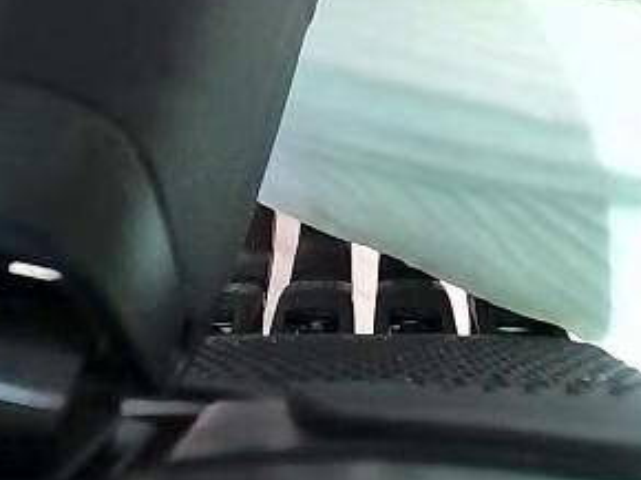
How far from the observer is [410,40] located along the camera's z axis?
136 millimetres

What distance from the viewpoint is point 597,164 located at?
0.140m

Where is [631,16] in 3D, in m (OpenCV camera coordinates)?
(0.065, -0.047, 0.133)

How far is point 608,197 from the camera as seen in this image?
142 mm

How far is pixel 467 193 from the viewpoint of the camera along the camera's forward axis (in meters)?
0.142

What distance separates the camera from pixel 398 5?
13.5 centimetres

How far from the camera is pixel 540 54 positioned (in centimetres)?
13.6

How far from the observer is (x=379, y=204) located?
14.4cm

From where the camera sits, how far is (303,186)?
0.144m

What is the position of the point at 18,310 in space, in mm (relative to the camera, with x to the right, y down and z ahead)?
(-24, 6, 57)

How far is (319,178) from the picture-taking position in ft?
0.469
